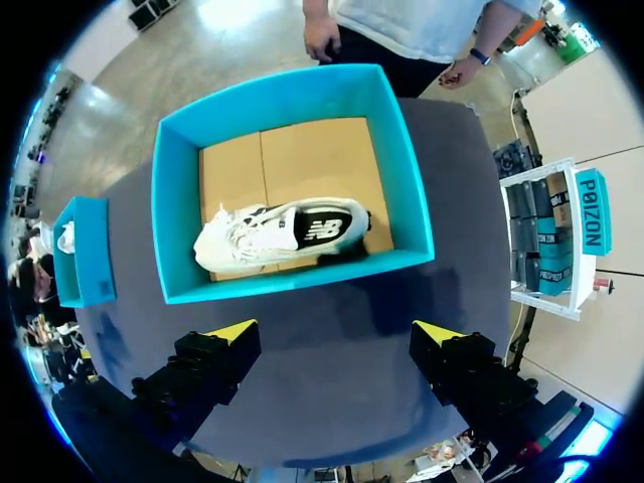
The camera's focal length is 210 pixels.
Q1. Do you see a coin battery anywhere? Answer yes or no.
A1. no

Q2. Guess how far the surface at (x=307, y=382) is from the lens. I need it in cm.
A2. 37.6 cm

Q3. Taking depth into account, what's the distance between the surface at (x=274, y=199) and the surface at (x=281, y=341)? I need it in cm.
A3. 26.8 cm

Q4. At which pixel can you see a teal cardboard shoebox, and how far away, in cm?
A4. (x=293, y=285), 23.0 cm

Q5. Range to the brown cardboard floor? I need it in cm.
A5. 36.3 cm

